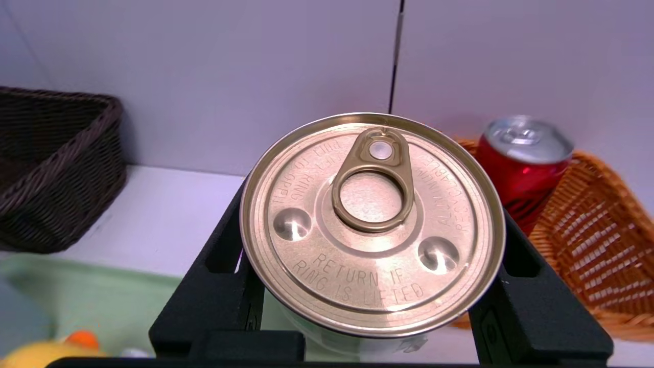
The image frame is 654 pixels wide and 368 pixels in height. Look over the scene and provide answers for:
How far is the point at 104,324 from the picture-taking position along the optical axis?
0.29 m

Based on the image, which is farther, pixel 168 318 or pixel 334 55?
pixel 334 55

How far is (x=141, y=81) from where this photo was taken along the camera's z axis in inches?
14.46

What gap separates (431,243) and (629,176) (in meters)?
0.39

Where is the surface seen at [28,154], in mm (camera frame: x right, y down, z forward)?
(-409, -46, 448)

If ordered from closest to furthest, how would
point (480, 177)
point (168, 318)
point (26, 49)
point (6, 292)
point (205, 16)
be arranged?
1. point (168, 318)
2. point (480, 177)
3. point (6, 292)
4. point (205, 16)
5. point (26, 49)

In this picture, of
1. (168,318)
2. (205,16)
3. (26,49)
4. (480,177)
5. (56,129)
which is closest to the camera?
(168,318)

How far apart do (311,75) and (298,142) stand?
243 mm

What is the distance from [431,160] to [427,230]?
2.4 centimetres

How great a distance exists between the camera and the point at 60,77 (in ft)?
1.26

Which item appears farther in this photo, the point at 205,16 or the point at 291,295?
the point at 205,16

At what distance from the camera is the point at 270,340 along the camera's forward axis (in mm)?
66

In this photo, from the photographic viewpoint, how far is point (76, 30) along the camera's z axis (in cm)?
33.8

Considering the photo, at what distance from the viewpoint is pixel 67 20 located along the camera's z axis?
1.092ft

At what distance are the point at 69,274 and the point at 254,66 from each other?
275 mm

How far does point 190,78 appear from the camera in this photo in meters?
0.35

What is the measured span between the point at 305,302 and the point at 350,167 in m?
0.04

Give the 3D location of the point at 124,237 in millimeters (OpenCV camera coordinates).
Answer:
(-226, 55, 365)

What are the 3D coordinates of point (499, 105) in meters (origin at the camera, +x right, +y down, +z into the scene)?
(0.162, -0.078, 0.315)

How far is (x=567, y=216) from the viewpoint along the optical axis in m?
0.32

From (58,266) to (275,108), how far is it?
0.882ft

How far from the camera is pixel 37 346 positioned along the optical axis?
6.60 inches

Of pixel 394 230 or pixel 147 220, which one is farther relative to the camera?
pixel 147 220
